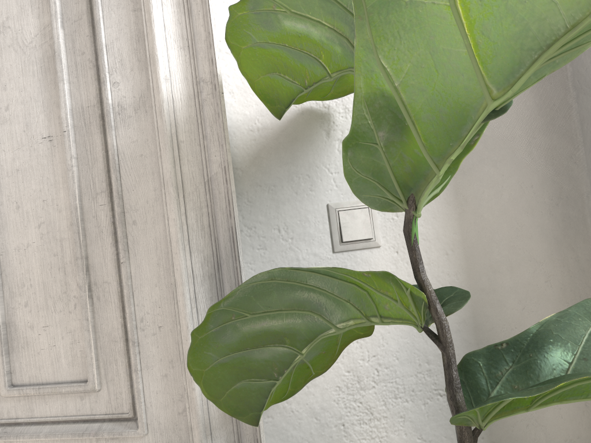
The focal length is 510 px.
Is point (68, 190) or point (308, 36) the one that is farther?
point (68, 190)

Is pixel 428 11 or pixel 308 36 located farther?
pixel 308 36

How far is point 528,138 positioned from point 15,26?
36.5 inches

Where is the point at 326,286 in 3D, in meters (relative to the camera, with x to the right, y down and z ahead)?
(0.03, 0.07, 0.55)

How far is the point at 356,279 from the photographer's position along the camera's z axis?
0.51 metres

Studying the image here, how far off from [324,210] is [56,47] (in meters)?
0.54

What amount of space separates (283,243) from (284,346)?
0.23 metres

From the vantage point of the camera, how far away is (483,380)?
1.50ft

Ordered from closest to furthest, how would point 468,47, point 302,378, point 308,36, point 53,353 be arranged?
point 468,47 → point 308,36 → point 302,378 → point 53,353

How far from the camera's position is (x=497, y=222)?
34.4 inches

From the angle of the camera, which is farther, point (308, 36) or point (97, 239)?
point (97, 239)

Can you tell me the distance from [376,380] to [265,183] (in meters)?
0.36

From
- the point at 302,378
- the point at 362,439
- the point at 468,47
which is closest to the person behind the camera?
the point at 468,47

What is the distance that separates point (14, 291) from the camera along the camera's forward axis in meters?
0.90

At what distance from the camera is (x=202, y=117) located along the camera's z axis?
80 cm

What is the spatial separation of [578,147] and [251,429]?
0.73 m

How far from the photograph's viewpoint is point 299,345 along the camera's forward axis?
61cm

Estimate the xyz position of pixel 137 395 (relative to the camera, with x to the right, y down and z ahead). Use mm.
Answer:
(-250, 269, 808)

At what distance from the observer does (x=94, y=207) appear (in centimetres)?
86

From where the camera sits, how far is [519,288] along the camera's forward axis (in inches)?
34.3

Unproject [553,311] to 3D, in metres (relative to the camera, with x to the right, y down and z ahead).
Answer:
(0.44, 0.15, 0.88)

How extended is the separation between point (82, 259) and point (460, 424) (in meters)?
0.66

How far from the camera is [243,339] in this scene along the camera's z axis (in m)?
0.64
